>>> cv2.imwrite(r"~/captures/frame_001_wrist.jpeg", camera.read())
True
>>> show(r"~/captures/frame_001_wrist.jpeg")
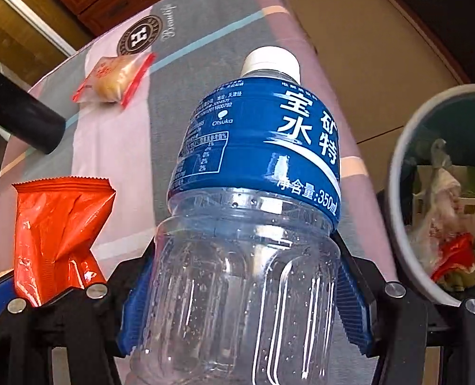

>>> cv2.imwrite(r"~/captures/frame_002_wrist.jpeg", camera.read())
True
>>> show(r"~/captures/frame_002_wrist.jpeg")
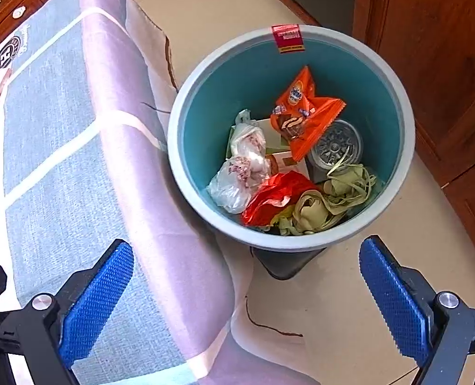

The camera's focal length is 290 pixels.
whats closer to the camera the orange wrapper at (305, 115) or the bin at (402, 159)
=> the bin
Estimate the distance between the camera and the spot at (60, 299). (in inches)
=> 2.8 inches
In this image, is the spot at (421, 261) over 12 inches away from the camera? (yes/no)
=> yes
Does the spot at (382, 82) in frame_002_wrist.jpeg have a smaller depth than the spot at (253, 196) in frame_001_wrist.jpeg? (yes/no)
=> no
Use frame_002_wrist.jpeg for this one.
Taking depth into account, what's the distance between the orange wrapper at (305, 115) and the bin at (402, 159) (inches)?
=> 4.9 inches
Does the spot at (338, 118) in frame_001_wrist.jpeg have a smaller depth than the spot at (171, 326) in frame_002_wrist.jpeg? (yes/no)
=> no
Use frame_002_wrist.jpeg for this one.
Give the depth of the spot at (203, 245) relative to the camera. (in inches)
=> 10.4 inches
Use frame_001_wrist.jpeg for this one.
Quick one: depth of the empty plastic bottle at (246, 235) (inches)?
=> 3.0 inches
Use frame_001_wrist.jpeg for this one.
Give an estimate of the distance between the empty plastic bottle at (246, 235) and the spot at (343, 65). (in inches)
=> 33.5 inches
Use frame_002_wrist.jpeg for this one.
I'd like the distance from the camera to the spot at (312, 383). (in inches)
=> 9.6 inches
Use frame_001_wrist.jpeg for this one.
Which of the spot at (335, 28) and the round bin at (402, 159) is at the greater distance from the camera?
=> the spot at (335, 28)
